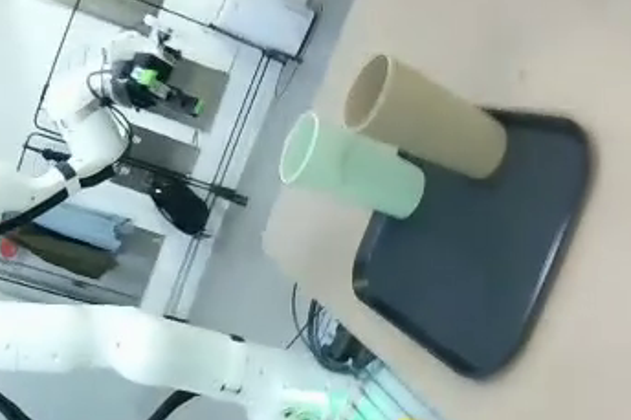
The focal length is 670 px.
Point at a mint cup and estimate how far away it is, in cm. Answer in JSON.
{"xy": [334, 160], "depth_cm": 71.0}
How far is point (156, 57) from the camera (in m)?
1.01
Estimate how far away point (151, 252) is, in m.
4.51
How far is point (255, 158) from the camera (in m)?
4.30
